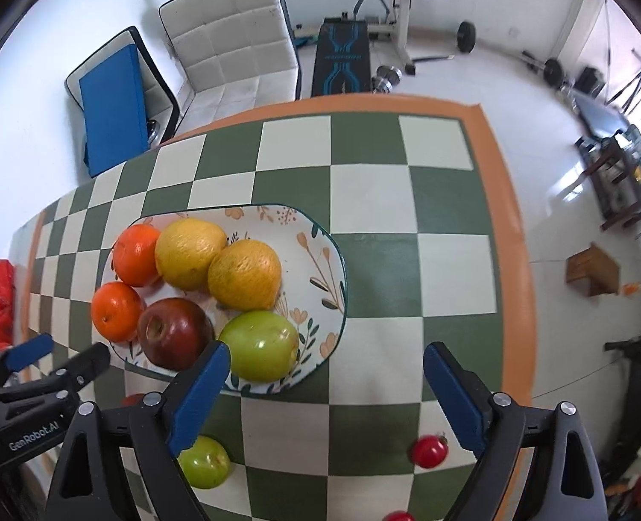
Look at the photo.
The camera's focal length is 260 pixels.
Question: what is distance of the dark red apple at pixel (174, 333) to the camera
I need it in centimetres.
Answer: 17.1cm

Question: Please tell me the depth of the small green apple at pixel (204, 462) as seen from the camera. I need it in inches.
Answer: 6.2in

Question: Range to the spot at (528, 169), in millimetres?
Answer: 1010mm

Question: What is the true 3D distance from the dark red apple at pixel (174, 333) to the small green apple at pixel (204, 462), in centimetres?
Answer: 11.7cm

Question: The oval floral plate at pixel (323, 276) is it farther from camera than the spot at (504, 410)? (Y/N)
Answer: Y

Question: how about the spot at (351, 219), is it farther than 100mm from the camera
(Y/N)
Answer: Y

